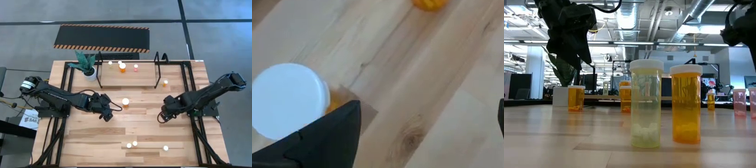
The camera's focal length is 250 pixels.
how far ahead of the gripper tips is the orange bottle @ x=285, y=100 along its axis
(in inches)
About 1.1 inches.

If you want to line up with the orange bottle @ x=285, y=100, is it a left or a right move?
Left.

